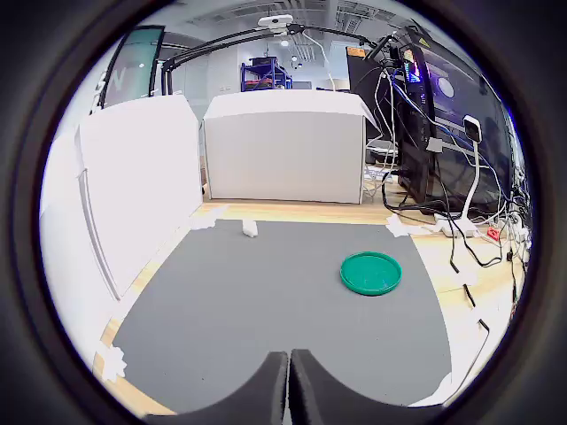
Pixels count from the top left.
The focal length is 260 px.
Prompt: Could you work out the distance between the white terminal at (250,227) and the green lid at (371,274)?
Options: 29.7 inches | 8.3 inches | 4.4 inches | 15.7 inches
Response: 8.3 inches

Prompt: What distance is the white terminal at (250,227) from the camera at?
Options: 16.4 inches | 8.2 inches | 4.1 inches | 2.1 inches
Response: 16.4 inches

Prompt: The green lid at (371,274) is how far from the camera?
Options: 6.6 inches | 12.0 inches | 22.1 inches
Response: 12.0 inches

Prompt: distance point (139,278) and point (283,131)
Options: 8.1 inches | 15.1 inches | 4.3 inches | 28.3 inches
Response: 15.1 inches

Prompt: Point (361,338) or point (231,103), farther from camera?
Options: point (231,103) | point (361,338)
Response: point (231,103)

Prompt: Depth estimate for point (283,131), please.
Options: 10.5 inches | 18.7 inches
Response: 18.7 inches

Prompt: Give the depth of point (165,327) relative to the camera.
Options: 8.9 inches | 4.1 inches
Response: 8.9 inches

